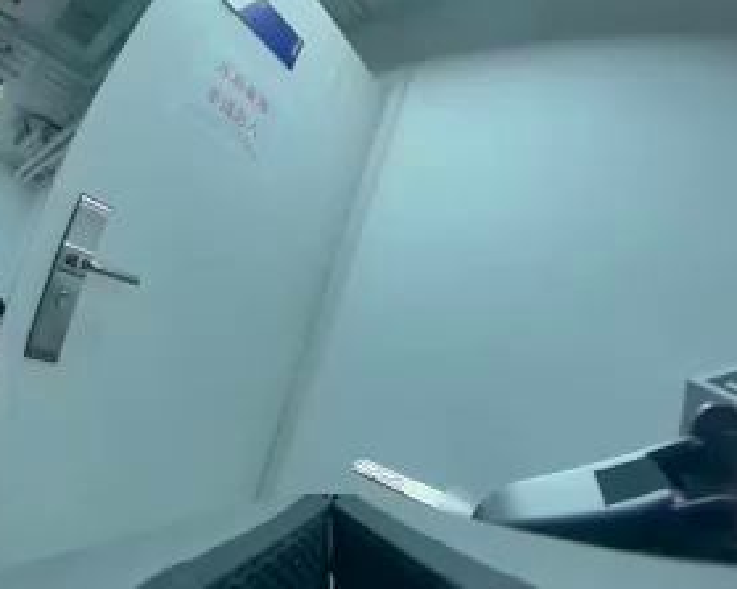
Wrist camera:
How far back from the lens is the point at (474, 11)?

140.9 cm

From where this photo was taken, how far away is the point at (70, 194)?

64.3 cm

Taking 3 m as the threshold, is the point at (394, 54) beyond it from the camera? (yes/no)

no

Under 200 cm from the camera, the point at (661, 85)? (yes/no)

yes

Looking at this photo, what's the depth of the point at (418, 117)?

139.3 cm

